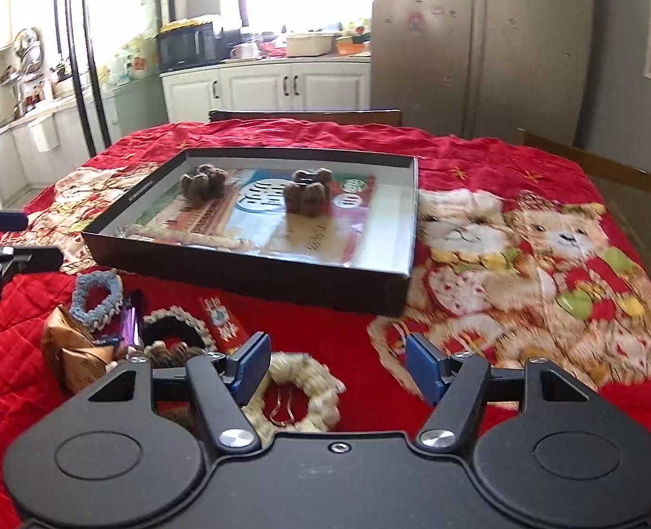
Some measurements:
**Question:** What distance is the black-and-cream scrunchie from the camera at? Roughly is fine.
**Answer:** about 234 millimeters

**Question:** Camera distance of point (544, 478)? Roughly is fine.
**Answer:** about 39 millimeters

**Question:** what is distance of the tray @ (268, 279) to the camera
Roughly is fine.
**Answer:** about 252 millimeters

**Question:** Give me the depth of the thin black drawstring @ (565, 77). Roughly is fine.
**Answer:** thin black drawstring not visible

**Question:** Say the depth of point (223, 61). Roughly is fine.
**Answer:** about 1688 millimeters

